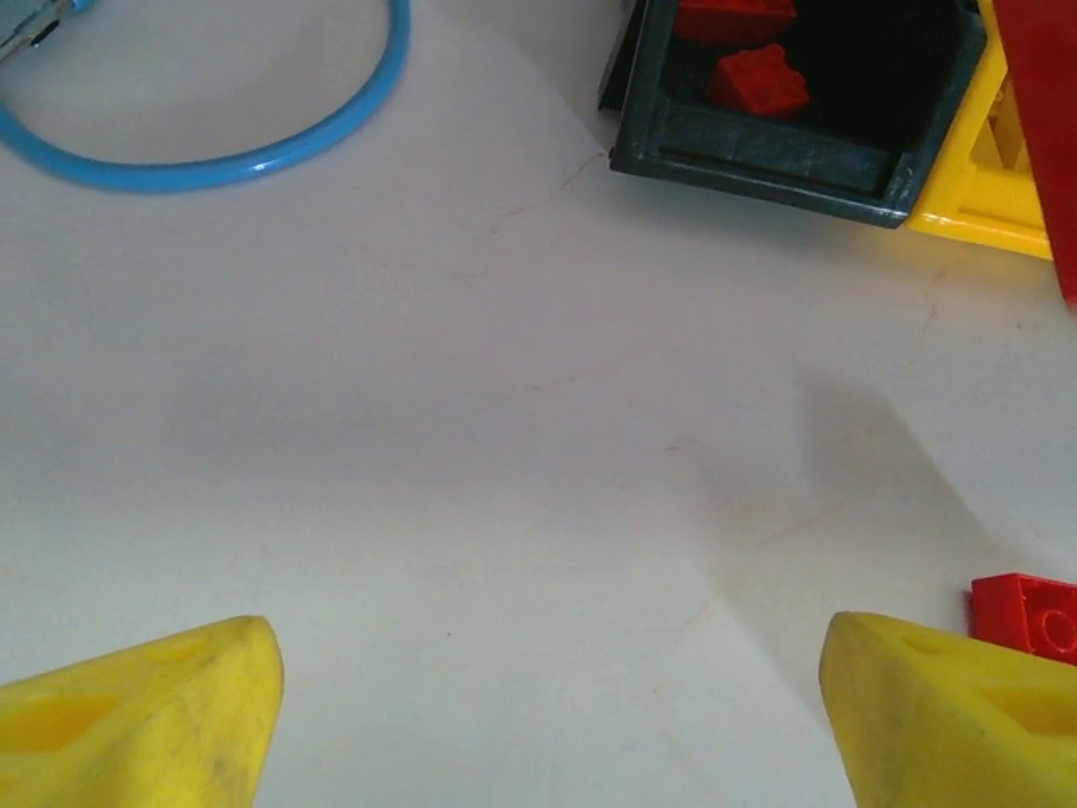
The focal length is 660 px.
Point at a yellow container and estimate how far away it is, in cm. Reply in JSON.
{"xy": [978, 197], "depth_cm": 25.4}
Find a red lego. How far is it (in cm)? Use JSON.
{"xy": [753, 83], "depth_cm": 28.0}
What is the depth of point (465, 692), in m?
0.19
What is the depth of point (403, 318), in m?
0.23
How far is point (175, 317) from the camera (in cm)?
21.2
